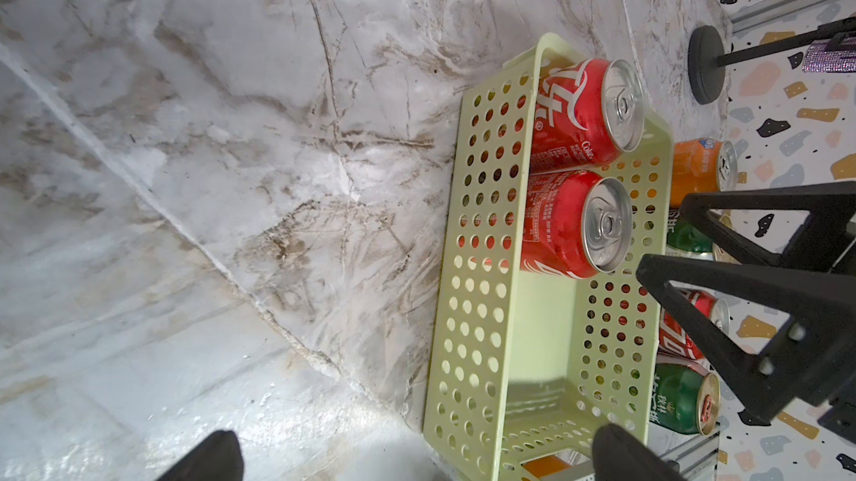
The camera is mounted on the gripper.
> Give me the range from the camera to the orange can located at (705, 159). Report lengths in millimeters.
340 mm
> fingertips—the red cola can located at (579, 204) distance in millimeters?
166 mm
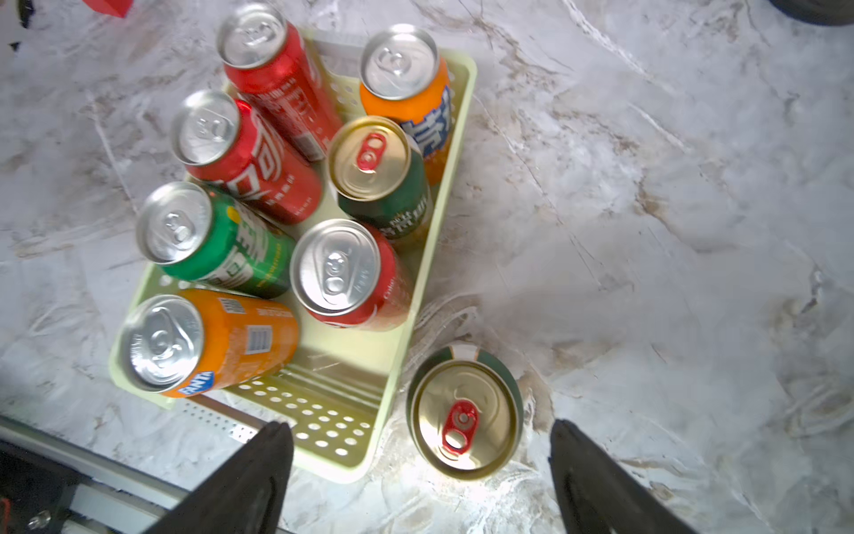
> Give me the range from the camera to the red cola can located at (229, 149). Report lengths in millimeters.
204 mm
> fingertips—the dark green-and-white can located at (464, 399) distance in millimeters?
70 mm
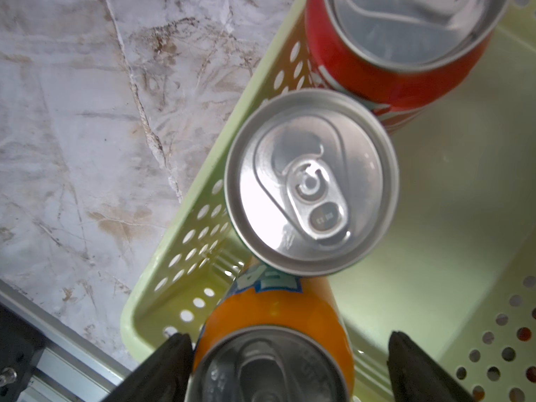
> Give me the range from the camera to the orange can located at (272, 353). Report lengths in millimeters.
76 mm
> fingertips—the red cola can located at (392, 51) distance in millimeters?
103 mm
